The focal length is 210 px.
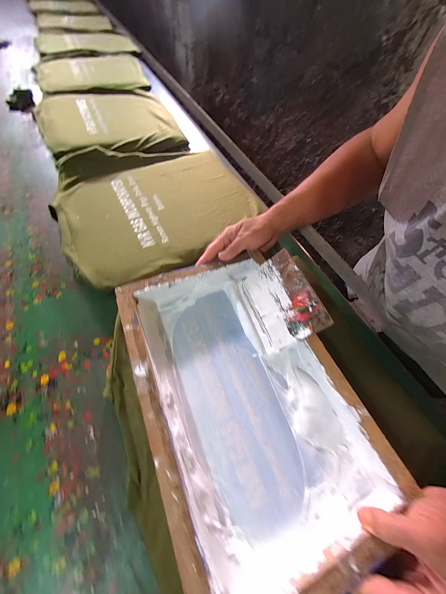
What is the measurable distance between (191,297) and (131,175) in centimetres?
42.7

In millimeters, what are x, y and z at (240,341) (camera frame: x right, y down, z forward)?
(30, 77, 366)

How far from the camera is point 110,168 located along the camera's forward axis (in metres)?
0.595

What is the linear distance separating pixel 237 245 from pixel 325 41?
0.951 meters

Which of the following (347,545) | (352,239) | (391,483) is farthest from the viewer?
(352,239)

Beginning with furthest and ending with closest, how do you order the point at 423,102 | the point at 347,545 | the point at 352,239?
the point at 352,239 > the point at 347,545 > the point at 423,102

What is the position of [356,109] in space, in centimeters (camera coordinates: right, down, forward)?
(46.2, -64.9, 73.2)

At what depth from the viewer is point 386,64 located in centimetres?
62.2

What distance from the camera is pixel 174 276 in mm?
376

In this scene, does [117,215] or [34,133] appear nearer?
[117,215]

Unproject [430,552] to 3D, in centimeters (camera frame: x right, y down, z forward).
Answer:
(19.2, 23.6, 19.5)

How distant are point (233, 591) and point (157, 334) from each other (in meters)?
0.309

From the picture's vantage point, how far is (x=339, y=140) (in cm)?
83.9

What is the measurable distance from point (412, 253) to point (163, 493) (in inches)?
15.80

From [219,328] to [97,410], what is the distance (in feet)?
0.747

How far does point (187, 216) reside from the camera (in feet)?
1.646

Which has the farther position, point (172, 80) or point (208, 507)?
point (172, 80)

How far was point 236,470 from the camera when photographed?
27.8 centimetres

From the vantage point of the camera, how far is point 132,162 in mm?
611

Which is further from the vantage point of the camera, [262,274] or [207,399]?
[262,274]

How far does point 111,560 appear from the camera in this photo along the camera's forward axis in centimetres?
25.0

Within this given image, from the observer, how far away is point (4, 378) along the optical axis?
33.9 cm

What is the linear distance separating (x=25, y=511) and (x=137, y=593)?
16.8 cm
